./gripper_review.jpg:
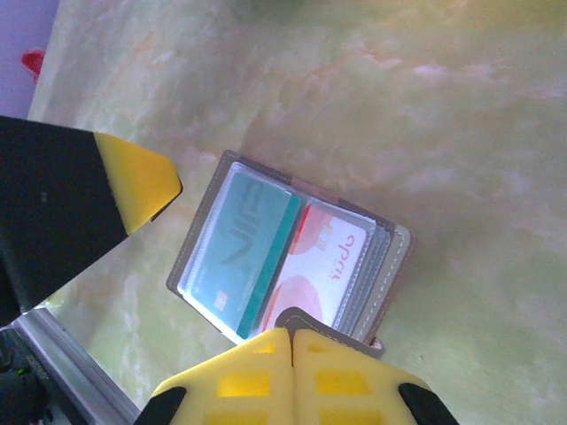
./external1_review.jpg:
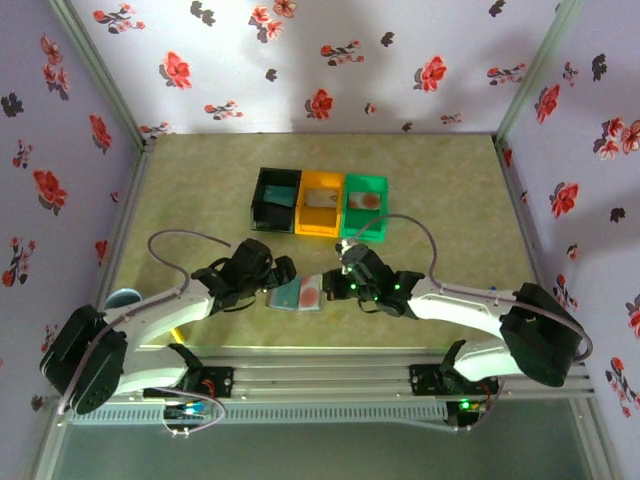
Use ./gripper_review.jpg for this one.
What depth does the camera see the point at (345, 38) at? Approximately 0.198 metres.
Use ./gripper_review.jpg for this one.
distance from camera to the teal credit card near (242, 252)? Approximately 0.201 metres.
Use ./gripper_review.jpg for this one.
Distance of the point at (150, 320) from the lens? Approximately 0.258 metres.
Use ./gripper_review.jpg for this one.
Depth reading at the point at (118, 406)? Approximately 0.268 metres.
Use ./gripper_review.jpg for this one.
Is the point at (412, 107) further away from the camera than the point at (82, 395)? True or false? False.
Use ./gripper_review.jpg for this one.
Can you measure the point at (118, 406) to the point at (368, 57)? Approximately 0.307 metres.
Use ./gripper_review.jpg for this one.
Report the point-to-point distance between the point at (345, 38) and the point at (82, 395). Approximately 0.349 metres.
